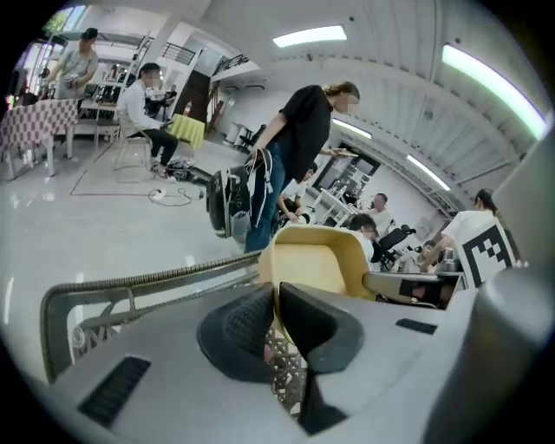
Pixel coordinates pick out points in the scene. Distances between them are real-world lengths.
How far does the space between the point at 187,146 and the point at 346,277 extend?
113.65 inches

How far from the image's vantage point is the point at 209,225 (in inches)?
48.72

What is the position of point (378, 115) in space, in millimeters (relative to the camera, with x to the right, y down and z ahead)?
(2310, -2347, 1993)

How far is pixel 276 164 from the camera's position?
73.7 centimetres

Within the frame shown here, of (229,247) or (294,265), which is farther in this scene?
(229,247)

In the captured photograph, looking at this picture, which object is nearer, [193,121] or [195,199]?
[195,199]

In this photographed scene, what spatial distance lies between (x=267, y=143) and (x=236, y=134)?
4.525 metres

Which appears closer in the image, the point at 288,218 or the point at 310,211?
the point at 288,218

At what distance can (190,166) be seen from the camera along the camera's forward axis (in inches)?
61.06

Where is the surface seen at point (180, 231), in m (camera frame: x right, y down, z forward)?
(-0.829, 0.104, 0.998)

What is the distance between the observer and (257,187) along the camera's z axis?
0.775 metres

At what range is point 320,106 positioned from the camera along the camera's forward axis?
0.615 m

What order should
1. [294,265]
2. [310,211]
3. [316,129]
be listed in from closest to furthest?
[294,265] < [316,129] < [310,211]

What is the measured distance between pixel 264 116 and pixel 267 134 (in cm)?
427.1

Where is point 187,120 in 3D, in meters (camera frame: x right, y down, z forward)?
(-1.542, -1.765, 1.701)

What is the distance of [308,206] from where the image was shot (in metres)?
1.967

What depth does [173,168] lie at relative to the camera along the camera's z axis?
1.404 m

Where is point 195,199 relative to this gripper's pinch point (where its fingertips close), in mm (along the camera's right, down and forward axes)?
(-950, -293, 1284)

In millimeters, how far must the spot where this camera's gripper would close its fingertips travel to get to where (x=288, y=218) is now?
1383

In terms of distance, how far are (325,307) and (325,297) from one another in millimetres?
11

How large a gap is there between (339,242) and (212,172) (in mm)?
2544

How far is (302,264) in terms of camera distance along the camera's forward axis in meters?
0.148

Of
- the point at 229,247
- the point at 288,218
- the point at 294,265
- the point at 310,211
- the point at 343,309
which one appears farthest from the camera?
the point at 310,211

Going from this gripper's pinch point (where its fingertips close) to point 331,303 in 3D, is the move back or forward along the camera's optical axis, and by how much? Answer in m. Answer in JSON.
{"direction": "back", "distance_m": 0.046}

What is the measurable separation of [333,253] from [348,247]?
22mm

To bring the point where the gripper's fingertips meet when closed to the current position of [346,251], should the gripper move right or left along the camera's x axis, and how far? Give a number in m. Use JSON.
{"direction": "right", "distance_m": 0.086}

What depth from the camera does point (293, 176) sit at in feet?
2.799
